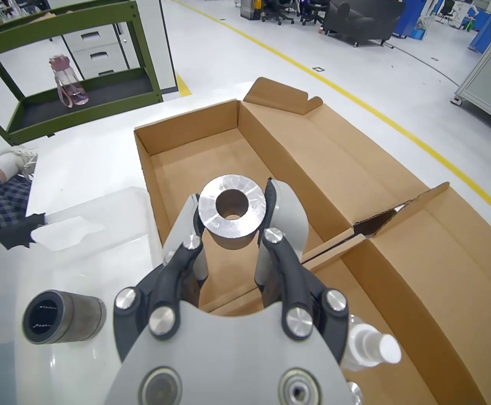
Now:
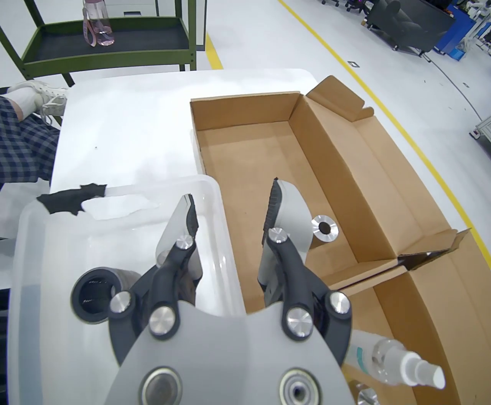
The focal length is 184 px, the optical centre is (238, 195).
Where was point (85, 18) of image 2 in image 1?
[58, 84]
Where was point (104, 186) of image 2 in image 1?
[43, 214]
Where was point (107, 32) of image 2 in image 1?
[81, 92]
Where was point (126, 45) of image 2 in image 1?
[99, 100]
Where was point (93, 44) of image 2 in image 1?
[69, 106]
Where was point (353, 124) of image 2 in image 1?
[304, 116]
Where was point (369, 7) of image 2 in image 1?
[323, 16]
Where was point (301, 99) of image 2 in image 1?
[239, 105]
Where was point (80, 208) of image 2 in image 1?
[31, 240]
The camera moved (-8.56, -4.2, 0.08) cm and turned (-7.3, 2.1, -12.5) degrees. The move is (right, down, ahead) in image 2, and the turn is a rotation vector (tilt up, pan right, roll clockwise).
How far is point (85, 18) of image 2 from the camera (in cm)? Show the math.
Match in image 1: (58, 84)
Lens distortion: too large to triangulate
Estimated depth ≈ 66.3 cm
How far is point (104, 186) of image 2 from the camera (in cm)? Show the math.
Match in image 1: (43, 214)
Lens distortion: too large to triangulate
Estimated depth ≈ 18.4 cm
